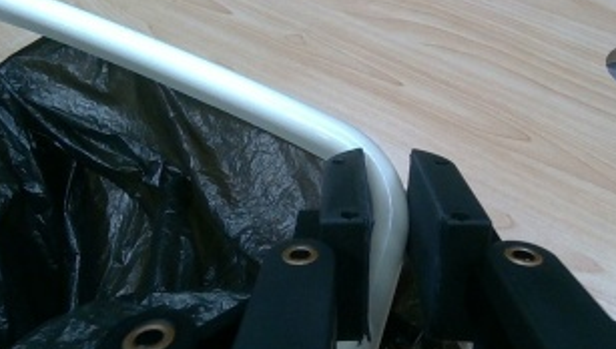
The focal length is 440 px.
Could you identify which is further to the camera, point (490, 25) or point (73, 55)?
point (490, 25)

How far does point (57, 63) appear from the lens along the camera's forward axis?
0.522 ft

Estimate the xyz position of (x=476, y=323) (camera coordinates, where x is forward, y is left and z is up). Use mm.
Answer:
(77, -30, -27)

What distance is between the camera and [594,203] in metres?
0.248

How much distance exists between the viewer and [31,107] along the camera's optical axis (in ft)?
0.522

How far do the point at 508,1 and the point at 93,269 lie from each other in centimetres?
35.8

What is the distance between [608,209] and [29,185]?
0.289 m

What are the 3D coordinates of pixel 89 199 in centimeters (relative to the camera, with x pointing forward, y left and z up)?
(17.1, 8.2, -0.9)

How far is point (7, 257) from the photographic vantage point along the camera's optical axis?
154mm

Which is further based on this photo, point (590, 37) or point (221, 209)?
point (590, 37)

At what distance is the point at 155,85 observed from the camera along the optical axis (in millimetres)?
148

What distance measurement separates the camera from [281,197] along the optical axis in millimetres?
129

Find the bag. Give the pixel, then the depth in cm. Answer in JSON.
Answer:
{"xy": [69, 189], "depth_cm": 17.0}

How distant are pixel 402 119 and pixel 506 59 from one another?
0.098 m

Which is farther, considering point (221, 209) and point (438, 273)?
point (221, 209)

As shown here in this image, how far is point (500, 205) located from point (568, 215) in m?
0.039

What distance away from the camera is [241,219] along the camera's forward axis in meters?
0.133

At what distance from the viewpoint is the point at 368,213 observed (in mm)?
77
